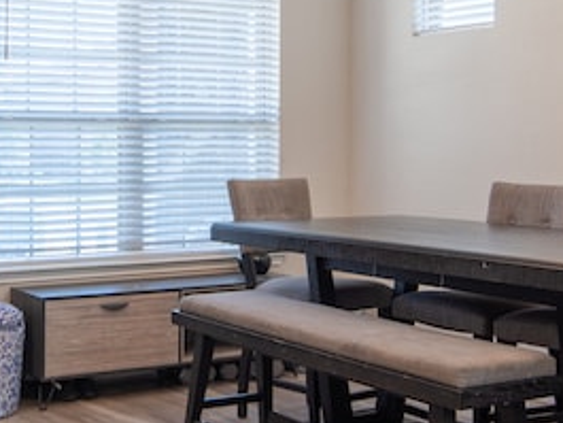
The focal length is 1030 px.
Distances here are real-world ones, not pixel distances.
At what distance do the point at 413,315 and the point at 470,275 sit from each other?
39.3 inches

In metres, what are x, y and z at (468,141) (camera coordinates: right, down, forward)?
(0.91, -0.35, 5.26)

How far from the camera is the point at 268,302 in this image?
3.61m

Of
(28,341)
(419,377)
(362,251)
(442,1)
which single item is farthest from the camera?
(442,1)

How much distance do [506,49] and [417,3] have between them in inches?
27.1

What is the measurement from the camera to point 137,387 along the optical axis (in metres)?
4.94

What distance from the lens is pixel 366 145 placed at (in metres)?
5.87

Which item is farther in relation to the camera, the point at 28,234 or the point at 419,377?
the point at 28,234

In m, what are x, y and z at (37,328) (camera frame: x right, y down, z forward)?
(-1.08, 0.52, 4.51)

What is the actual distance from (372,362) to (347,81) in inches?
126

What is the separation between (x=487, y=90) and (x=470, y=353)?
8.42 ft

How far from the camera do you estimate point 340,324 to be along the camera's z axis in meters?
3.26

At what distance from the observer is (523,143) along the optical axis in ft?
16.4

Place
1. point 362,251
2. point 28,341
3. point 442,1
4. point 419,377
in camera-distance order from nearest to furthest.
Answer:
point 419,377
point 362,251
point 28,341
point 442,1

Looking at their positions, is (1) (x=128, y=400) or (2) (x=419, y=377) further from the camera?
(1) (x=128, y=400)

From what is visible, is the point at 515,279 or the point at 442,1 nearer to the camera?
the point at 515,279

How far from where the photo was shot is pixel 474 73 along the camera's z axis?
17.1ft

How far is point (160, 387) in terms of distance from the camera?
4.97 m

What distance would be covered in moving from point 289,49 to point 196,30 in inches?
23.7

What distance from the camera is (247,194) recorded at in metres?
4.49

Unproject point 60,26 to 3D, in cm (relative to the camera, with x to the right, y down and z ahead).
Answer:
(-106, -89, 486)

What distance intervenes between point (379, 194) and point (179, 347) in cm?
154

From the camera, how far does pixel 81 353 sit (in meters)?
4.60
